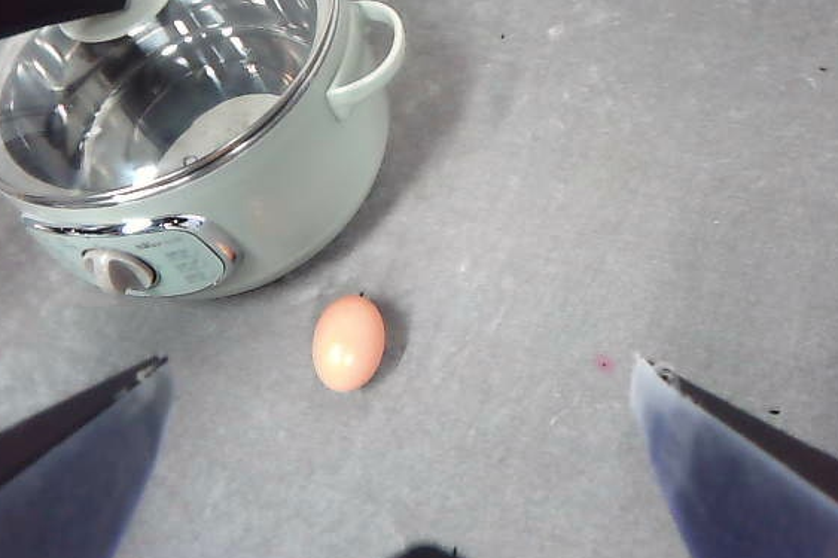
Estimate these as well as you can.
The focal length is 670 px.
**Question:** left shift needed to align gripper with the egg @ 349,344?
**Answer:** Yes

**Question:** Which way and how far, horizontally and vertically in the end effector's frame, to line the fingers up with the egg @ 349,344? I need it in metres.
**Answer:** The gripper should go 0.039 m to the left and 0.120 m down.

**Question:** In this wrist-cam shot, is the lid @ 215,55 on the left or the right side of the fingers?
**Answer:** left

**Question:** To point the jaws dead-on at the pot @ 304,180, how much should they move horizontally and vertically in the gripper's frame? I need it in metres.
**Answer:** The sideways and vertical offset from the gripper's axis to the pot @ 304,180 is 0.064 m to the left and 0.031 m down.

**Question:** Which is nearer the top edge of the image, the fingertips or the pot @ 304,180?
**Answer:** The pot @ 304,180 is nearer the top of the image than the fingertips.

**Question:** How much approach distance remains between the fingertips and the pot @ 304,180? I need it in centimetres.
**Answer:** About 25.2 cm.

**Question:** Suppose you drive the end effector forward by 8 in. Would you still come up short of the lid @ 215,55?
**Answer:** Yes

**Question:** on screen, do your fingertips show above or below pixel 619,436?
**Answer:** The fingertips appear above pixel 619,436 in the picture.

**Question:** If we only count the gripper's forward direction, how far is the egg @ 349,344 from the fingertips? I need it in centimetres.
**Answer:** Roughly 22.3 cm ahead of the tips.

